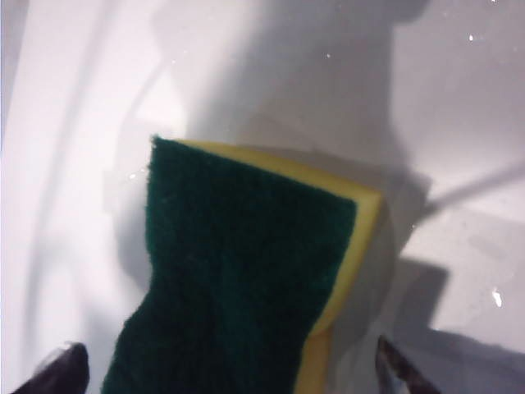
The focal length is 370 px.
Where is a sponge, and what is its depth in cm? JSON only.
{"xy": [257, 235], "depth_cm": 10.2}
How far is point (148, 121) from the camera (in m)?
0.165
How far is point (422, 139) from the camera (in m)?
0.100
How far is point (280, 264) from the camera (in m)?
0.099
